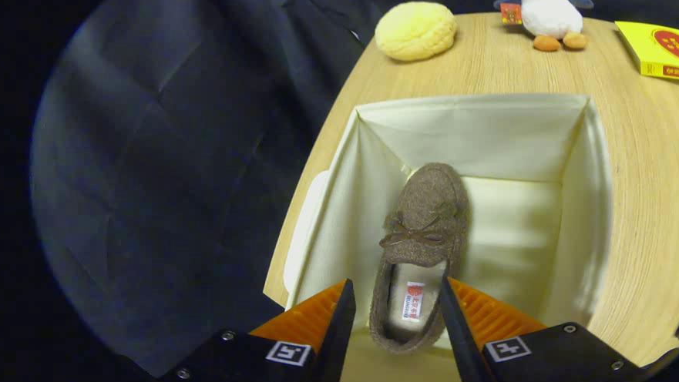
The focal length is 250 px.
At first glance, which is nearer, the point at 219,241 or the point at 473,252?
the point at 473,252

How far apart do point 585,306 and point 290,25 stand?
1.00 metres

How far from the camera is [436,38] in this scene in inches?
13.66

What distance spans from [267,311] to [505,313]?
102.9cm

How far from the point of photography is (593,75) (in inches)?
7.90

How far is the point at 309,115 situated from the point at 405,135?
0.82 meters

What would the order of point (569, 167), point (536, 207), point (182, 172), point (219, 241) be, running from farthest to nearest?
point (219, 241), point (182, 172), point (536, 207), point (569, 167)

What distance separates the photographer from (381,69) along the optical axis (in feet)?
1.57

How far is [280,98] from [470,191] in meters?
0.79

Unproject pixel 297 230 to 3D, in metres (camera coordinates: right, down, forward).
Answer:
(-0.080, 0.084, 0.465)

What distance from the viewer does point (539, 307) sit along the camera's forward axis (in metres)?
0.18

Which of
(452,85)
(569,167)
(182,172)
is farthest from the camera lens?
(182,172)

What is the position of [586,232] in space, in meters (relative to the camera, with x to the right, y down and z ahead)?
(0.165, 0.037, 0.108)

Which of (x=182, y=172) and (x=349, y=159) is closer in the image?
(x=349, y=159)

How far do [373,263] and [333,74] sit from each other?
2.979 ft

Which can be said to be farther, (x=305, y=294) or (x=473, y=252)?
(x=473, y=252)

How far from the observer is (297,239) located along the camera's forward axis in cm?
45.9

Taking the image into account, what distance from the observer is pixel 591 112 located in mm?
98

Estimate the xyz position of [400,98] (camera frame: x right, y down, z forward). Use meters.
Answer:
(0.105, -0.195, 0.423)

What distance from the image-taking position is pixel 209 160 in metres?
0.70

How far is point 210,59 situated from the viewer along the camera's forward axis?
60.4 centimetres

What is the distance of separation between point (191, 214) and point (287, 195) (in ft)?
1.25

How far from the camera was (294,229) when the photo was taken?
47.4 cm
